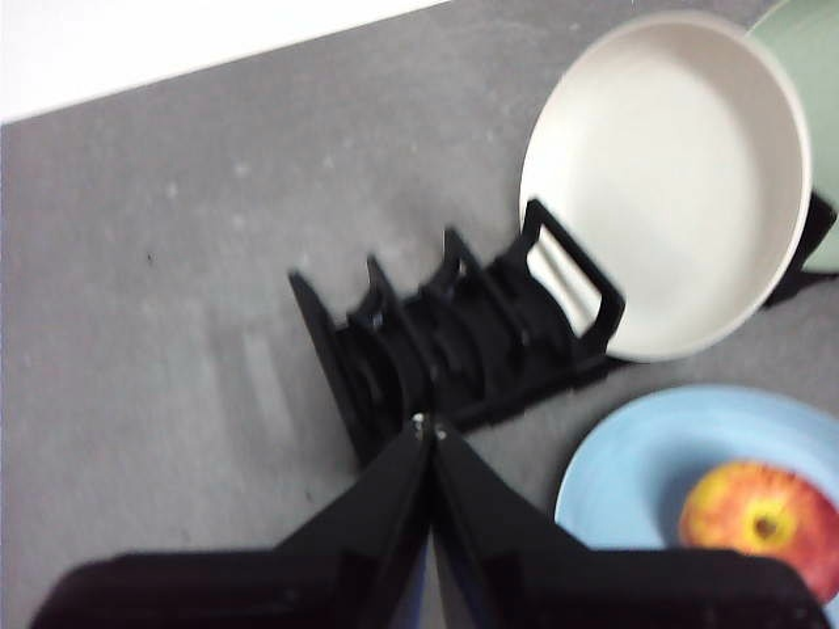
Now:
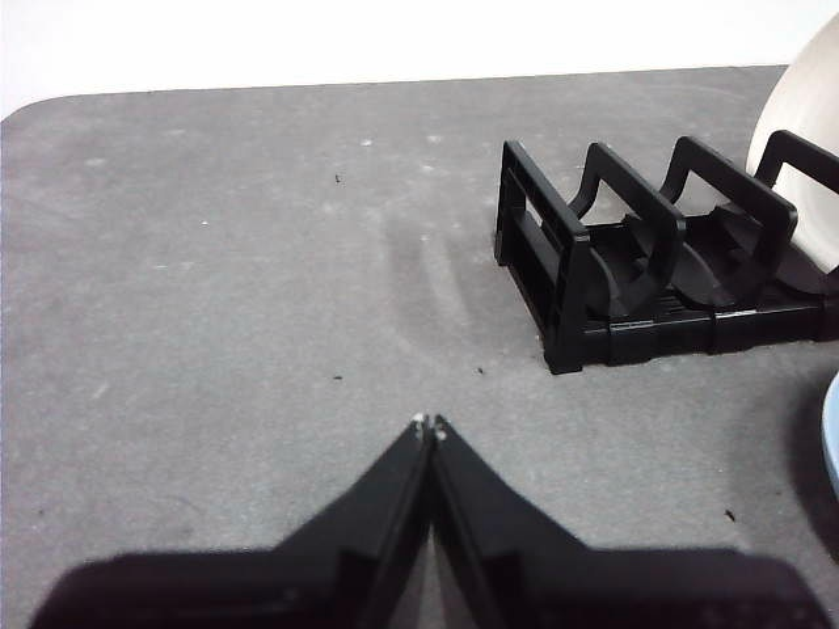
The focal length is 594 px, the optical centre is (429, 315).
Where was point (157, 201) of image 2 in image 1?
out of view
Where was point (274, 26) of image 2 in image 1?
[35, 48]
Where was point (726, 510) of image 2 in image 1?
hidden
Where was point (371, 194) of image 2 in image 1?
[187, 275]
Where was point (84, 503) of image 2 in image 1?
out of view
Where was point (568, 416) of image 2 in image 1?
hidden
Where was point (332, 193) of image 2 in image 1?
[147, 282]
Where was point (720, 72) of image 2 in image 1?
out of view
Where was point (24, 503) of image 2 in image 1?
out of view
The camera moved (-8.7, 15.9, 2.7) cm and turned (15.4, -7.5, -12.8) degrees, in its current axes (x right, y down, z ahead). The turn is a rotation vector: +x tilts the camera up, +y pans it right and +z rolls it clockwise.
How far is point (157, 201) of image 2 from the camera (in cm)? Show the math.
Same point in image 1: out of view, so can't triangulate
Depth by eye ≈ 45.5 cm
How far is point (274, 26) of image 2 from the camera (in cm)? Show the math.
Same point in image 1: (35, 48)
Lens distortion: small
Corrected for the turn = (35, 48) rotated by (-15.4, 7.5, 12.8) degrees = (207, 174)
Parallax in y = 174 - 26 = 148 px
Pixels from centre = 174 - 315 = -141 px
Depth = (focal length · move down - pixels from centre · move ahead) / parallax = (594 · 15.9 - (-141) · 2.7) / 148 = (9444.6 - (-380.7)) / 148 = 9825.3 / 148 = 66.4 cm
